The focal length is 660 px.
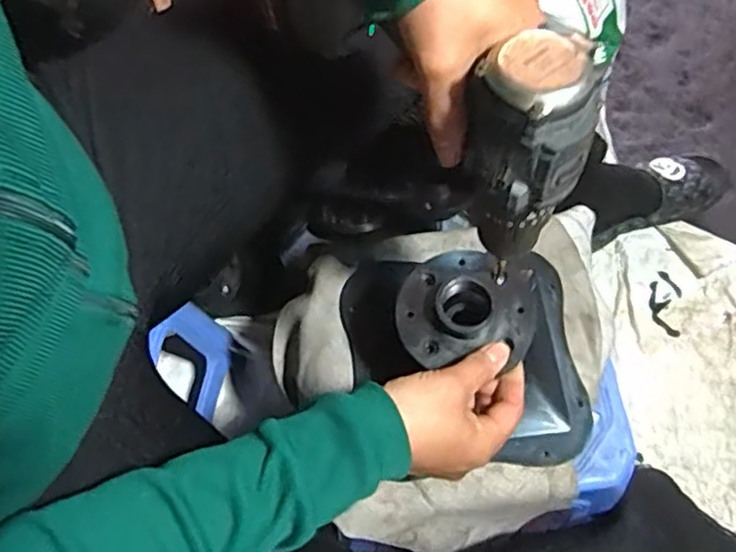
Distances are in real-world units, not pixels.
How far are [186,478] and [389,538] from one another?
207 millimetres

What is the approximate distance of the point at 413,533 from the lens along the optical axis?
1.653 feet

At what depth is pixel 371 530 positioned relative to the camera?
49.6 cm

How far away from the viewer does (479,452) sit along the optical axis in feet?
1.334

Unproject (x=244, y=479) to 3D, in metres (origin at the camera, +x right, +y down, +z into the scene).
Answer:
(-0.065, 0.108, 0.356)

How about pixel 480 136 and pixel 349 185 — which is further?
pixel 349 185

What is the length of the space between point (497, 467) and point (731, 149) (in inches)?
24.95

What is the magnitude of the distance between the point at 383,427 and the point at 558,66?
211mm

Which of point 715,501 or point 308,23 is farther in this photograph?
point 715,501

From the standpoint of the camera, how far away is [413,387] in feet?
1.314

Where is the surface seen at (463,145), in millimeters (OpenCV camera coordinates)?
(51, -70, 350)

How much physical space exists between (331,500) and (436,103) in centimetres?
21.9

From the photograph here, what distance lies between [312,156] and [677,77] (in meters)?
0.588

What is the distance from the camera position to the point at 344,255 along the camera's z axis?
59.7 centimetres

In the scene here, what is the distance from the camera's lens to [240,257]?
73.9 cm

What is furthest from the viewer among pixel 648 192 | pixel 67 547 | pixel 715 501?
pixel 648 192

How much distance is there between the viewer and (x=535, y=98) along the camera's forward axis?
0.292 metres

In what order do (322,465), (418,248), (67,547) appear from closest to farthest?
(67,547)
(322,465)
(418,248)

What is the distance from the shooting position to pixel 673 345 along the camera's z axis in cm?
78.1

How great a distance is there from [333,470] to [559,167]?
19.6 cm

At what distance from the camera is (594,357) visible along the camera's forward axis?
0.528m

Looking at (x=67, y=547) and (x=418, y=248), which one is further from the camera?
(x=418, y=248)

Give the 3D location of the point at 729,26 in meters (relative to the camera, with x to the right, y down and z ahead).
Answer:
(0.563, -0.389, 1.013)
